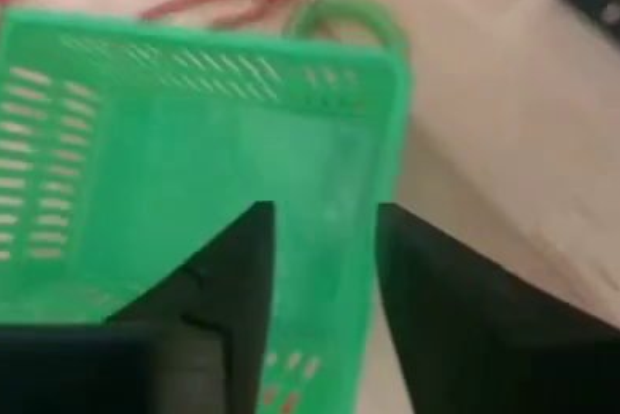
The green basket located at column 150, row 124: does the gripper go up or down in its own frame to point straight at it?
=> down
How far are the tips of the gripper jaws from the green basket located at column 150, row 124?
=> approx. 141 mm
